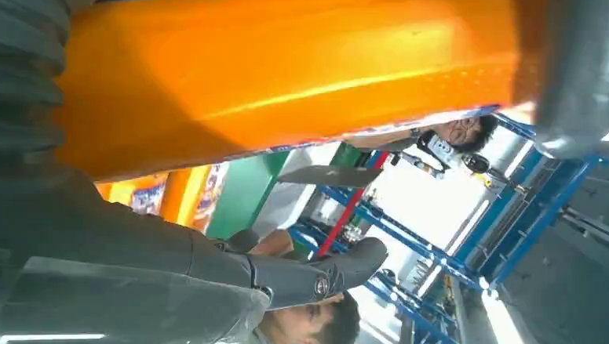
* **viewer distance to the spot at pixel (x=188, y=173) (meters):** 0.43
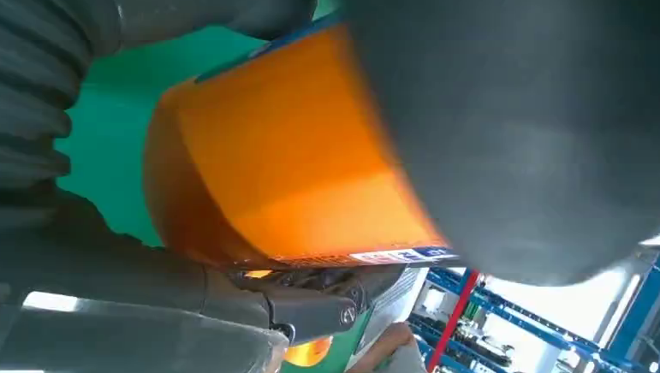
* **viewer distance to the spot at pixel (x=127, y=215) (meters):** 0.24
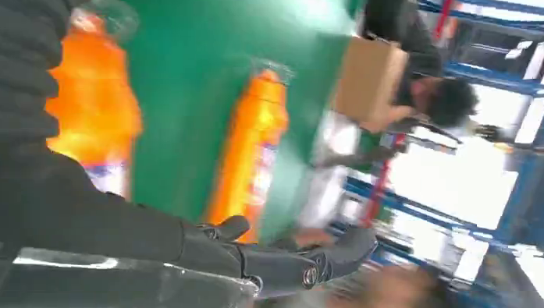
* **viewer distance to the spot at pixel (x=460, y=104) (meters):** 1.25
